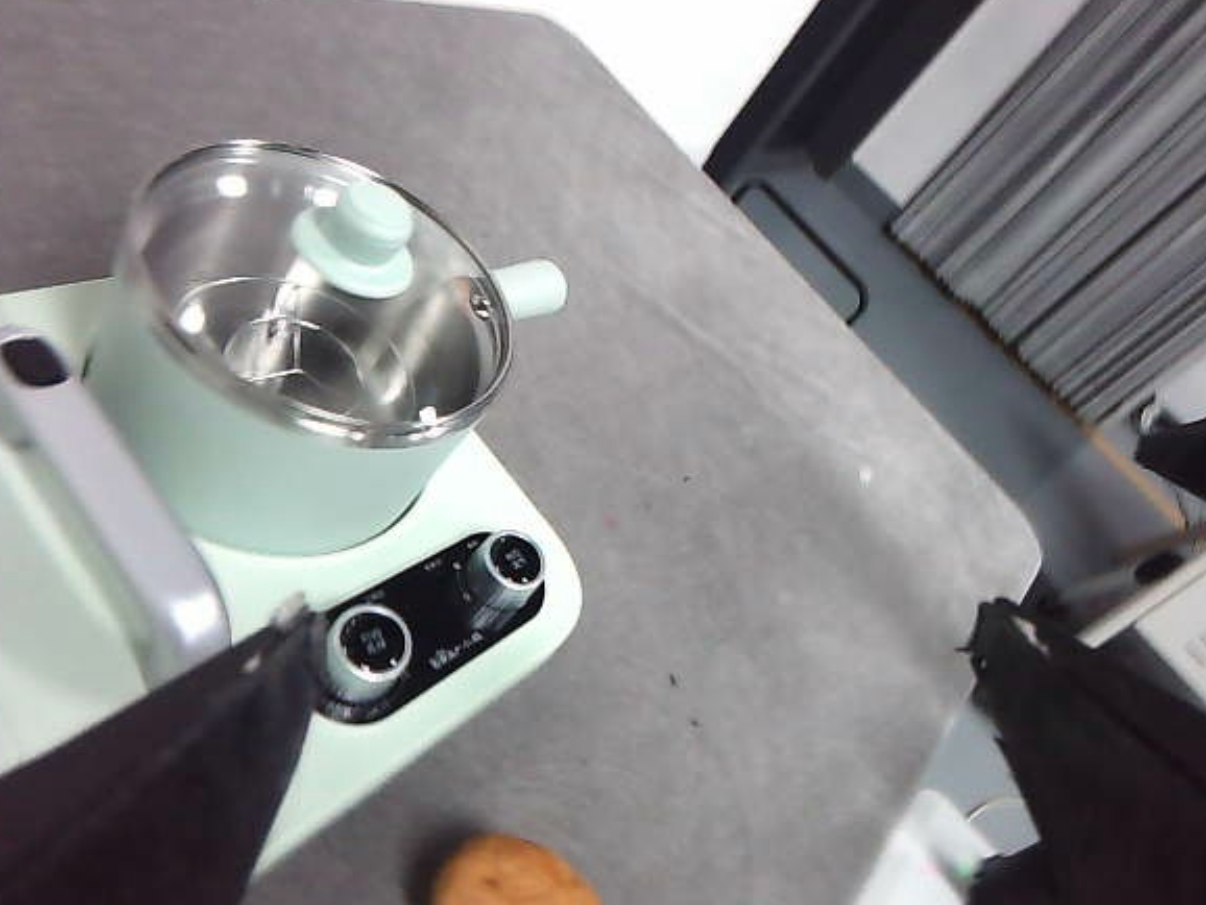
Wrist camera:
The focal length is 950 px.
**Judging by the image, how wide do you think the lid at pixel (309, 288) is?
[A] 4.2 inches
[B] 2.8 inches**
[A] 4.2 inches

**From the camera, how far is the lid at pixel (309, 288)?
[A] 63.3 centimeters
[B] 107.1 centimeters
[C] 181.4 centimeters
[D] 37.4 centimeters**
[D] 37.4 centimeters

